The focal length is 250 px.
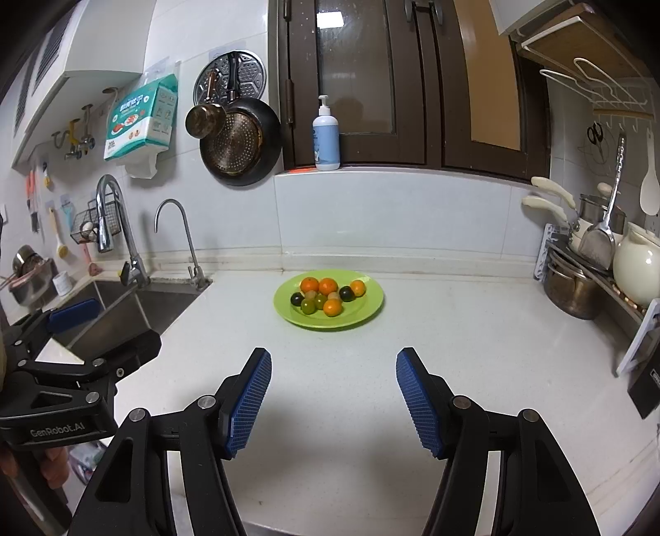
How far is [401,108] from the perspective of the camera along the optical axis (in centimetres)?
48.3

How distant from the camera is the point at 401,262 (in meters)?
0.590

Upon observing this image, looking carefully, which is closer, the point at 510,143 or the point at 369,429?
the point at 369,429

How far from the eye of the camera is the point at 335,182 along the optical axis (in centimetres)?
53.6

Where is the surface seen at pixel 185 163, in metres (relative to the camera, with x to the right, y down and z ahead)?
(-0.396, -0.321, 0.544)

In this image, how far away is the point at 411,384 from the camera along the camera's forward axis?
0.094 meters

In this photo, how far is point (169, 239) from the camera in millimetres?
665

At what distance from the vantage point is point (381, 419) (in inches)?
10.65

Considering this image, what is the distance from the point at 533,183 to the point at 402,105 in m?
0.355

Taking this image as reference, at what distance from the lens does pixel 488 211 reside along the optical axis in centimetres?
50.8

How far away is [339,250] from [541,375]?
1.675ft

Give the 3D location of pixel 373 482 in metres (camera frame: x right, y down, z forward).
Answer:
(0.041, 0.203, 0.198)

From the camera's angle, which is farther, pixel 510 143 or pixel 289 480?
pixel 510 143

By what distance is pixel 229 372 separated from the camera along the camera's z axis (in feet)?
1.124

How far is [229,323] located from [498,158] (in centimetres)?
73.5

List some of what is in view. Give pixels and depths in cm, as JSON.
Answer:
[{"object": "sink", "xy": [120, 311], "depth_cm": 52.2}]

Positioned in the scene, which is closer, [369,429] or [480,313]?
[369,429]

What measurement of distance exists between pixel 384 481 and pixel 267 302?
403 millimetres
